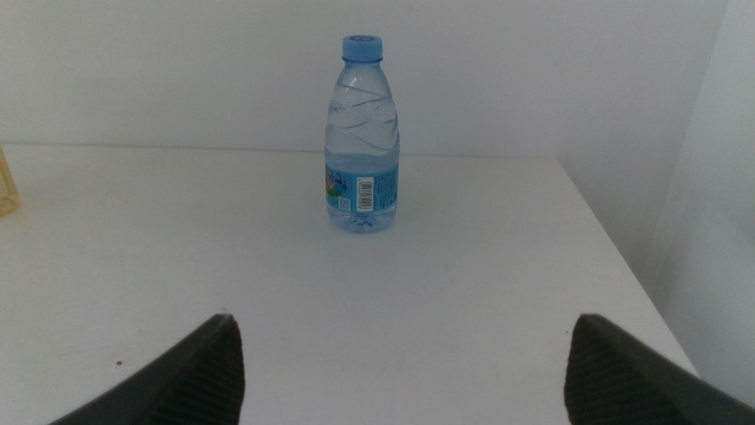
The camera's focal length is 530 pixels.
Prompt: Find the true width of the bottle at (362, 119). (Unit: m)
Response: That'd be about 0.062 metres.

